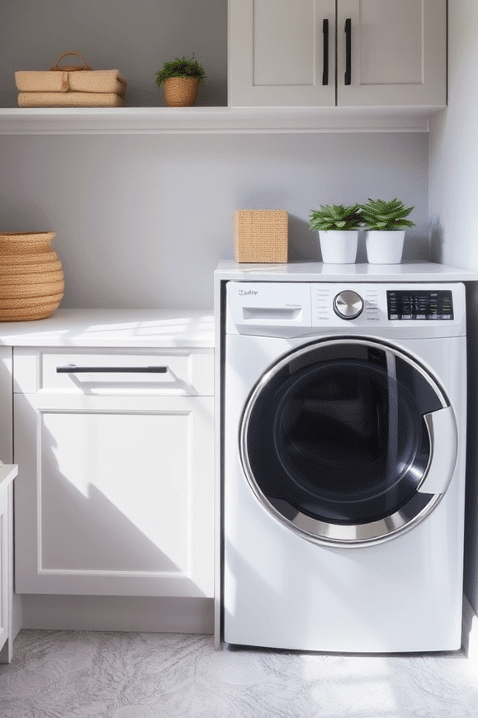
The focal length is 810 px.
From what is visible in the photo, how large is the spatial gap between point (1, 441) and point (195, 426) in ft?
1.82

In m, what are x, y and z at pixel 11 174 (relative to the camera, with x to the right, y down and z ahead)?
(-0.83, -0.67, 2.87)

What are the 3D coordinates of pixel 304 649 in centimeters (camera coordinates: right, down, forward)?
(18, 80, 233)

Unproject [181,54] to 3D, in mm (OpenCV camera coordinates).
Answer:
(-208, -1097, 2823)

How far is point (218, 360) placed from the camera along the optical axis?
2.24m

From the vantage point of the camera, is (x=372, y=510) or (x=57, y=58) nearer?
(x=372, y=510)

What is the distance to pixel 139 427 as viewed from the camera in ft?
7.56

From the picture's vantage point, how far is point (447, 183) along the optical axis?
2.55 metres

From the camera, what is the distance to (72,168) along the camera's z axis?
2864mm

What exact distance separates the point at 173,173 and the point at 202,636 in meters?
1.54

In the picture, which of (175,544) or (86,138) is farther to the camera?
(86,138)

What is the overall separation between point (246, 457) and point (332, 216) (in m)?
0.82

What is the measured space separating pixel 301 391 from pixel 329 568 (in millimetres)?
491

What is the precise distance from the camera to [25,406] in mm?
2295

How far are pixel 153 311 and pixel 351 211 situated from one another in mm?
783

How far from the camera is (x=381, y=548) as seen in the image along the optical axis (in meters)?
2.26

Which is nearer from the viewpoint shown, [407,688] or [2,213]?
[407,688]

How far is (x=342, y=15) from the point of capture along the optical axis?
2.47m

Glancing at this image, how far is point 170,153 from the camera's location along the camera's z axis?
286 cm

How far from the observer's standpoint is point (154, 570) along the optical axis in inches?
92.8

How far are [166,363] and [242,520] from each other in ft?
1.58
